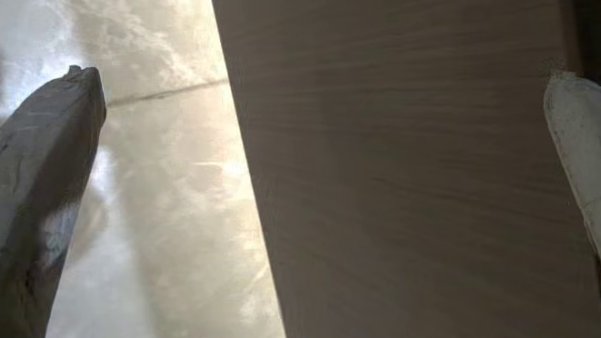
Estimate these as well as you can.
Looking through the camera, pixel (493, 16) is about 0.169 m away.
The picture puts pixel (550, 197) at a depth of 0.158 m.
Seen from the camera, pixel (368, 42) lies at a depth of 0.217 m.
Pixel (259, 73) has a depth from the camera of 0.312 m.
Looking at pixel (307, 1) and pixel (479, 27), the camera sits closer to pixel (479, 27).
